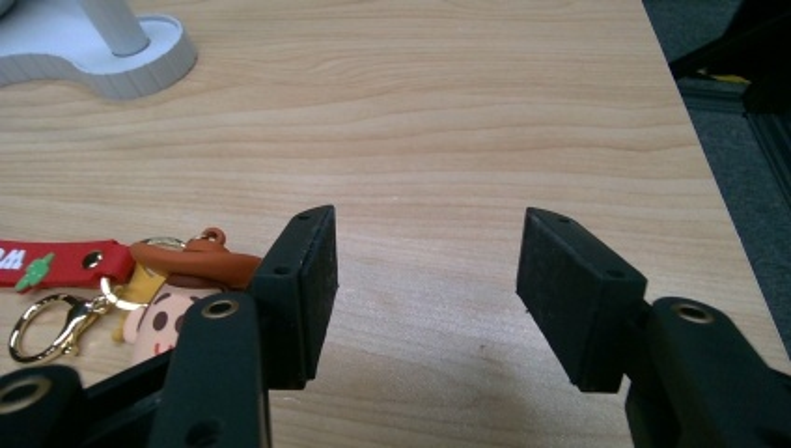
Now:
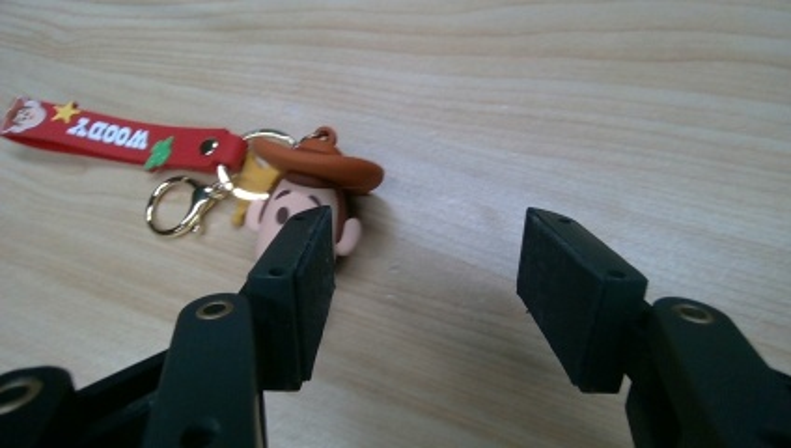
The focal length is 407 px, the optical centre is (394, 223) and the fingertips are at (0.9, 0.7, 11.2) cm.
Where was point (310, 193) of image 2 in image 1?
[192, 294]
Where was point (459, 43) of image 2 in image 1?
[351, 147]
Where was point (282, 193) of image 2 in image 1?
[161, 297]
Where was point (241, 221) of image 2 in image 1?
[121, 334]
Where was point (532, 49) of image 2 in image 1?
[415, 147]
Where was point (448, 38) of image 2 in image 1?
[341, 143]
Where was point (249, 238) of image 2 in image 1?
[127, 352]
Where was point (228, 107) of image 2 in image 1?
[121, 219]
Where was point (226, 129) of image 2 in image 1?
[113, 241]
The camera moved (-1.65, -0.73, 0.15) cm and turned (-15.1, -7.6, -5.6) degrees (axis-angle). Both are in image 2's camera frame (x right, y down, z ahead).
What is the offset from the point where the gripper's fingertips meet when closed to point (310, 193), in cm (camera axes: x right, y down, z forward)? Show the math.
Same point in image 1: (192, 294)
Lens distortion: small
With the camera's turn undone = (192, 294) rotated by (15.1, 7.6, 5.6) degrees = (256, 169)
Disparity in x = 256 - 310 = -54 px
Pixels from centre = 256 - 394 = -138 px
Depth = (focal length * move right - pixels from centre * move ahead) / disparity = (407 * (-1.65) - (-138) * 0.15) / (-54) = (-671.55 - (-20.7)) / (-54) = -650.85 / (-54) = 12.1 cm
Right of the camera = (x - centre x) * depth / focal length = (310 - 394) * 12.1 / 407 = -2.5 cm
Down from the camera = (y - centre y) * depth / focal length = (193 - 223) * 12.1 / 407 = -0.9 cm
From the fingertips = (right, down, depth) - fingertips = (-2.5, -0.9, 12.1) - (0.9, 0.7, 11.2) = (-3.4, -1.6, 0.9) cm
Would the fingertips close on that exact spot? maybe
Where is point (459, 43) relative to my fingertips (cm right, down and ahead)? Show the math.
Same point in image 1: (351, 147)
Lens distortion: small
With the camera's turn undone = (351, 147) rotated by (15.1, 7.6, 5.6) degrees = (418, 26)
Disparity in x = 418 - 459 = -41 px
Pixels from centre = 418 - 394 = 24 px
Depth = (focal length * move right - pixels from centre * move ahead) / disparity = (407 * (-1.65) - 24 * 0.15) / (-41) = (-671.55 - 3.6) / (-41) = -675.15 / (-41) = 16.5 cm
Right of the camera = (x - centre x) * depth / focal length = (459 - 394) * 16.5 / 407 = 2.6 cm
Down from the camera = (y - centre y) * depth / focal length = (43 - 223) * 16.5 / 407 = -7.3 cm
From the fingertips = (right, down, depth) - fingertips = (2.6, -7.3, 16.5) - (0.9, 0.7, 11.2) = (1.7, -8.0, 5.3) cm
Would the fingertips close on that exact spot? no
